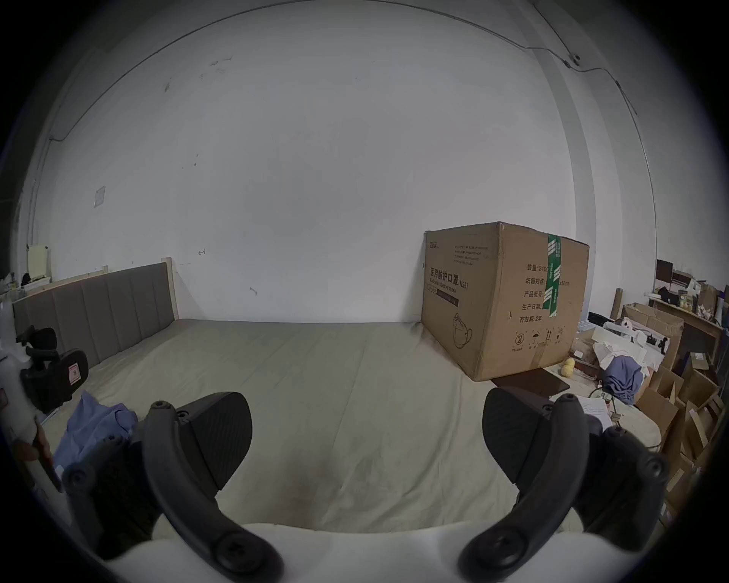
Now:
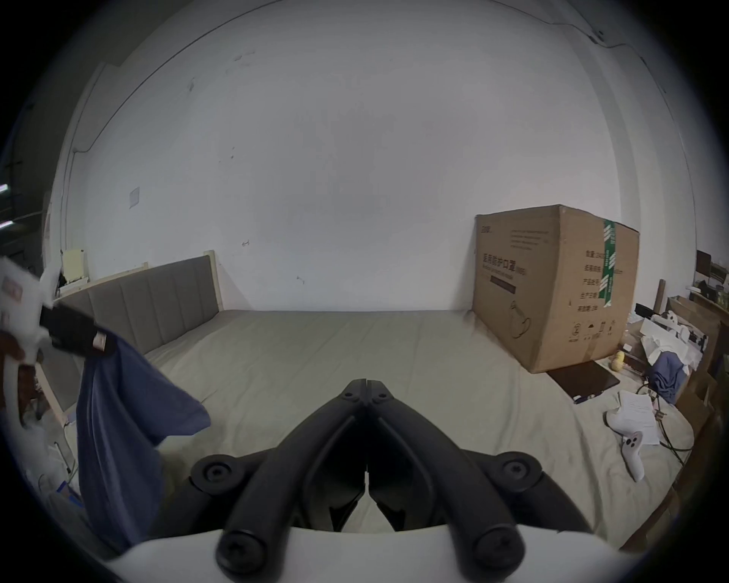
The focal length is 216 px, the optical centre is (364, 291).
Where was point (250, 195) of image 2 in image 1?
[209, 204]
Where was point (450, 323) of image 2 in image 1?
[397, 334]
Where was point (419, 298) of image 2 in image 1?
[368, 310]
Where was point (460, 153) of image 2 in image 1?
[413, 171]
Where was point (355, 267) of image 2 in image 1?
[305, 280]
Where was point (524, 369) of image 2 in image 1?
[467, 378]
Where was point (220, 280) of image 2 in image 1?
[176, 288]
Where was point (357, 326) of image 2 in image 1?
[306, 338]
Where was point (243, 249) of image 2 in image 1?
[199, 257]
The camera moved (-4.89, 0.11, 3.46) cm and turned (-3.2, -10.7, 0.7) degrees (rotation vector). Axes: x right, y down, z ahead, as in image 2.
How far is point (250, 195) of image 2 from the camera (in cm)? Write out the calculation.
In image 1: (209, 204)
Lens distortion: too large to triangulate
Depth by eye ≈ 103.4 cm
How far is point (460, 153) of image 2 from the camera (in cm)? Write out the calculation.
In image 1: (413, 171)
Lens distortion: too large to triangulate
Depth by eye ≈ 88.2 cm
